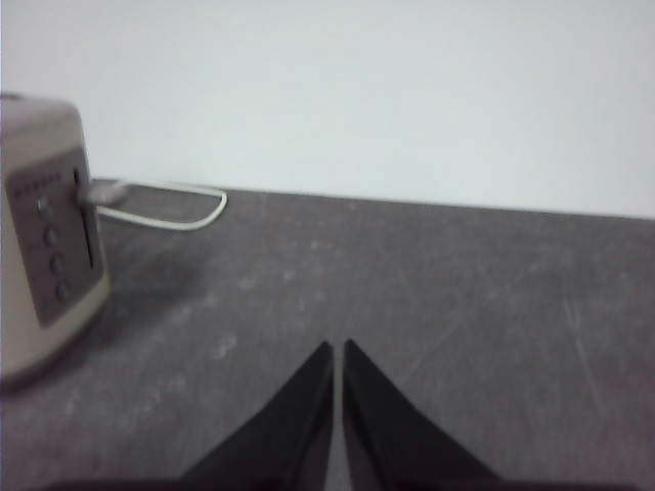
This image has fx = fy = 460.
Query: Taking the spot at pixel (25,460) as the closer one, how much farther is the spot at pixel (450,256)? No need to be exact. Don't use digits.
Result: Twenty-nine centimetres
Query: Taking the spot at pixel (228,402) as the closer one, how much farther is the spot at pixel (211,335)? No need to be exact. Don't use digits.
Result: Seven centimetres
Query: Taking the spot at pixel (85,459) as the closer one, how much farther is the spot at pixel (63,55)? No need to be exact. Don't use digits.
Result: Forty-three centimetres
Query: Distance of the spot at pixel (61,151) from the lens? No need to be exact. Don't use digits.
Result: Thirty-one centimetres
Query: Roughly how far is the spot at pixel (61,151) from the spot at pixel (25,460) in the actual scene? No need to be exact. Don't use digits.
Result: Nineteen centimetres
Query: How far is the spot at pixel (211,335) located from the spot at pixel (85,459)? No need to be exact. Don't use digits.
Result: Thirteen centimetres
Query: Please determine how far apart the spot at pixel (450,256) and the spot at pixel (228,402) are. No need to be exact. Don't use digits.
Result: Thirty-four centimetres
